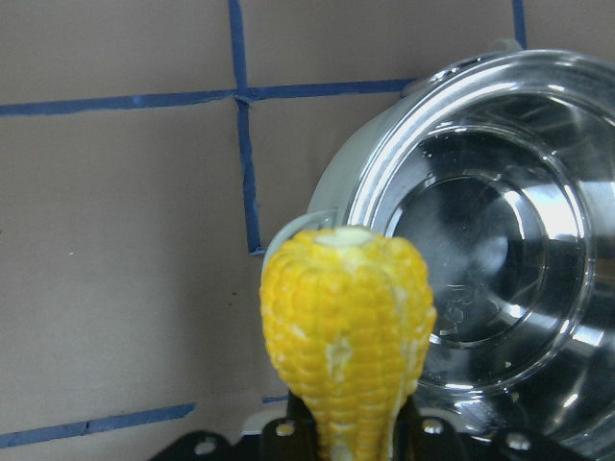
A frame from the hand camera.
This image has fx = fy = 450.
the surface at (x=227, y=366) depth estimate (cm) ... 35
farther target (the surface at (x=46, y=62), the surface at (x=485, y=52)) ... surface at (x=485, y=52)
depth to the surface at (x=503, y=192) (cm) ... 35
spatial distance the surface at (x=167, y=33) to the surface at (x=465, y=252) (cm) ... 29
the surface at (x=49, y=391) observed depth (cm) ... 34
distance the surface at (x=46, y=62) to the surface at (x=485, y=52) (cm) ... 35
